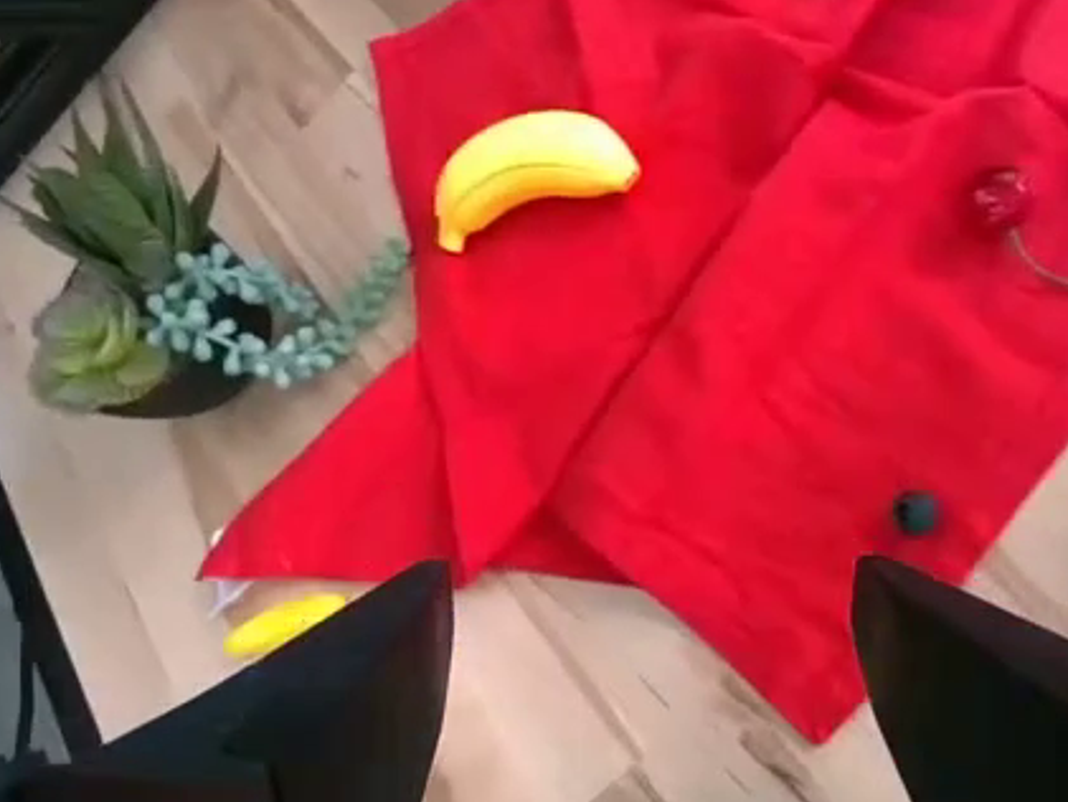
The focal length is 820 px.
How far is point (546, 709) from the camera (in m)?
0.316
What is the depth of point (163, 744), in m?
0.060
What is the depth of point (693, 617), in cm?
29.9
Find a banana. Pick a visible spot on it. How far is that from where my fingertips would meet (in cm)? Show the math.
Where the fingertips would meet: pixel (664, 589), depth ≈ 10.9 cm
Banana: pixel (531, 171), depth ≈ 34.1 cm
Forward = object depth - fingertip depth = 34.1 - 10.9 = 23.2 cm
Right of the fingertips ≈ -3.3 cm
Down from the fingertips ≈ -13.4 cm
Distance = √(forward² + right² + down²) = √(23.2² + (-3.3)² + (-13.4)²) = 27.0 cm
